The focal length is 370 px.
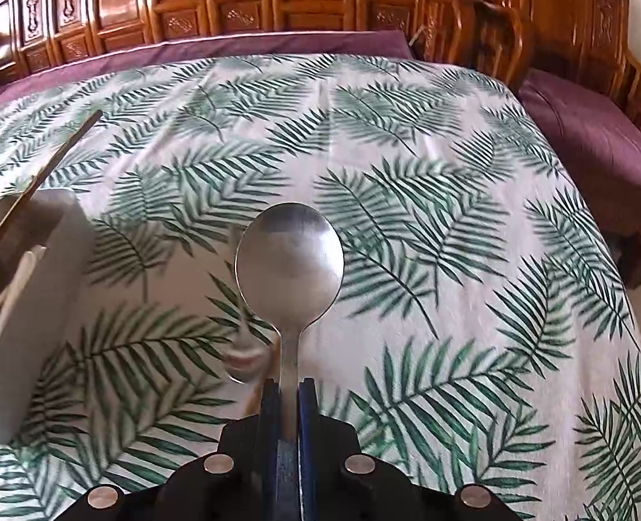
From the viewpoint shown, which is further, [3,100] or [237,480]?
[3,100]

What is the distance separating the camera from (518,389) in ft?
0.70

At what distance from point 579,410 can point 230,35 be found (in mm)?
1253

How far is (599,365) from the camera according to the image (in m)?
0.22

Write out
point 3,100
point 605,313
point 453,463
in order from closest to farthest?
1. point 453,463
2. point 605,313
3. point 3,100

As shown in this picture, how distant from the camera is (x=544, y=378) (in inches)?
8.64

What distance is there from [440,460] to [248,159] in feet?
1.03

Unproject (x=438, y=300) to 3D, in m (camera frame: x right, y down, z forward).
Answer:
(0.085, 0.027, 0.259)

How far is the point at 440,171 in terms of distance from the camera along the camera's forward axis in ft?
1.18

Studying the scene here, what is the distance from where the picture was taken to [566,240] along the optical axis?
308mm

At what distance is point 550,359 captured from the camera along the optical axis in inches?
9.02

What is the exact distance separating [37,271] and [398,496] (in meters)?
0.26

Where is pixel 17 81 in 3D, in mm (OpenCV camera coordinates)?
(-1277, -839, 1082)

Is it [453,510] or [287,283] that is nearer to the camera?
[453,510]

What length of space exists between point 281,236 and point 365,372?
11.6 centimetres

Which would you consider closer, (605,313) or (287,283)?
(287,283)

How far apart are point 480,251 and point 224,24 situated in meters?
1.20

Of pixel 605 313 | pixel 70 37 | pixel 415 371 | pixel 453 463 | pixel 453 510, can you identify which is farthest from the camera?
pixel 70 37

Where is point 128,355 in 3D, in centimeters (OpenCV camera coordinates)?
(-13.0, 6.2, 22.2)

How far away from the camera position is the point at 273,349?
227 mm

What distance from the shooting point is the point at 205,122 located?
41.7 centimetres

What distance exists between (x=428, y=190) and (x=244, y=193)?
0.556 ft

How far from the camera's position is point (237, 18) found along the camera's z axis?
1.05 meters
